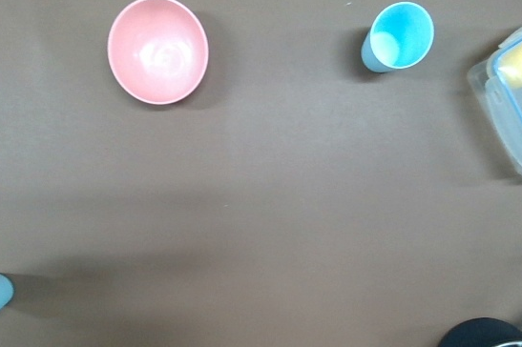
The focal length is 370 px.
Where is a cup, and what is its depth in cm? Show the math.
Position in the image: (402, 33)
Edges: (371, 26), (426, 53)
Apparent size = sqrt((426 - 371)**2 + (53 - 26)**2) = 61 px
Real size ~ 8.1 cm
Distance = focal length * real size / apparent size = 370 * 8.1 / 61 = 49.1 cm
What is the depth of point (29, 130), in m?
0.563
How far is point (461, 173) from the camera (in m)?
0.556
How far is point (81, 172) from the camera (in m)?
0.575
